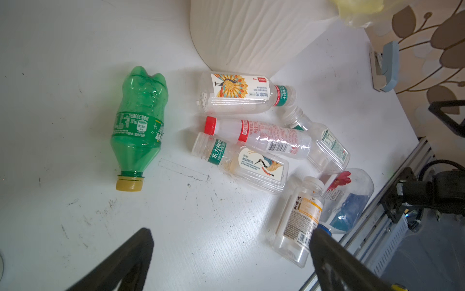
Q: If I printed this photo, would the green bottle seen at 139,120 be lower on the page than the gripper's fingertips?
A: No.
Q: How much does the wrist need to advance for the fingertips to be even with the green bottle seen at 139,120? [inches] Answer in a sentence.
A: The axial distance from the jaws to the green bottle seen at 139,120 is 5.6 in.
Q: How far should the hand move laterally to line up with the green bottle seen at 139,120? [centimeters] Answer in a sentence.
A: The lateral offset of the green bottle seen at 139,120 from the gripper fingertips is 11.7 cm to the left.
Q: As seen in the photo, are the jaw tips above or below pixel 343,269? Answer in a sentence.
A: The jaw tips appear above pixel 343,269 in the photo.
